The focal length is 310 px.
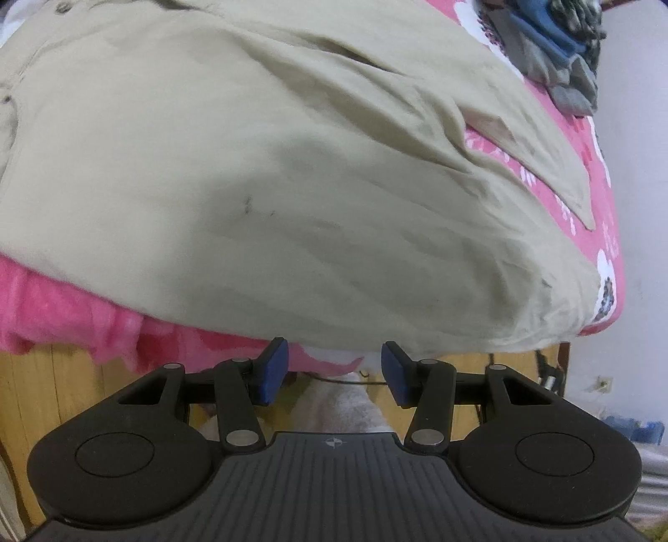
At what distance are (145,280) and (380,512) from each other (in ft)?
0.51

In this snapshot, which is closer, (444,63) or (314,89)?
(314,89)

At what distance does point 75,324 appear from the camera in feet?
0.43

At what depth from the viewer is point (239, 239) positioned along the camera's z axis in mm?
169

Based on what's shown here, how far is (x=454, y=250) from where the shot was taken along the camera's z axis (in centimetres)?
24.5

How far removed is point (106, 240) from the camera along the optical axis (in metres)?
0.13

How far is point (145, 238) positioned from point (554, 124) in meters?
0.66

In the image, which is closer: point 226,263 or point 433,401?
point 433,401

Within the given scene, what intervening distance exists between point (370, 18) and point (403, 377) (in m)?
0.32

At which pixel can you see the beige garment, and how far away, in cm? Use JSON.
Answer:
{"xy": [292, 188], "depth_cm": 18.6}

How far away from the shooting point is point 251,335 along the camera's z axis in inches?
6.99

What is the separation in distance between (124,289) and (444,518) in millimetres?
169

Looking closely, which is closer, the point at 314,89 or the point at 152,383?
the point at 152,383

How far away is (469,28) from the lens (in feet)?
1.13

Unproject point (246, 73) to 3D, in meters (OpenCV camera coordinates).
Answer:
(-0.061, -0.135, 0.171)

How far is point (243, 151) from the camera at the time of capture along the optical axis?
17.2 centimetres

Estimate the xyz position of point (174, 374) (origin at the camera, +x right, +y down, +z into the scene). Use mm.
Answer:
(-51, 31, 84)

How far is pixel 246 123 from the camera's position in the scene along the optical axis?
6.84 inches
